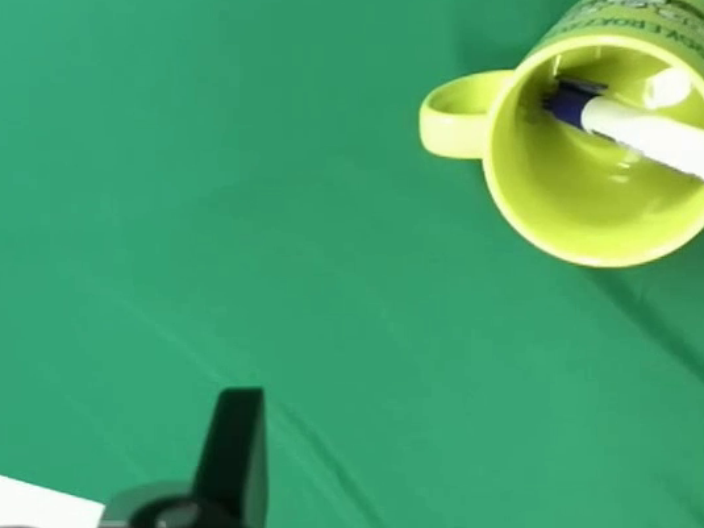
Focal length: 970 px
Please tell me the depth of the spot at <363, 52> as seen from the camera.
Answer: It's about 46.5 centimeters away.
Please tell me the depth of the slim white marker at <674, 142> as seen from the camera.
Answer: It's about 33.1 centimeters away.
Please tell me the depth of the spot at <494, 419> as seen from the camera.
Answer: It's about 52.9 centimeters away.
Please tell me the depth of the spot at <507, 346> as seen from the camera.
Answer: It's about 50.5 centimeters away.
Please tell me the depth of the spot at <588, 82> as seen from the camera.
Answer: It's about 41.0 centimeters away.
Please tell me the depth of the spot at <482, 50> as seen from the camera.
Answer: It's about 44.3 centimeters away.
